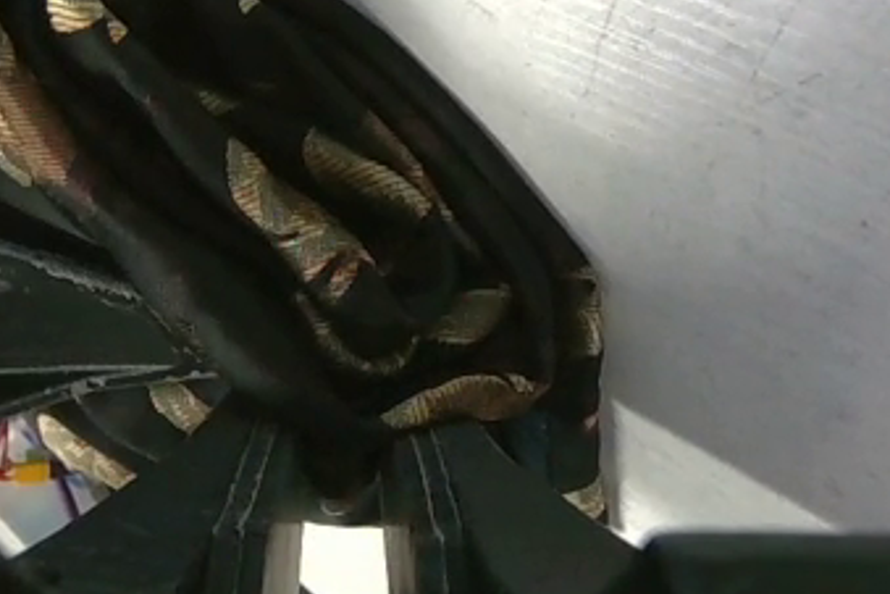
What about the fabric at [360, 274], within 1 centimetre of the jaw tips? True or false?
false

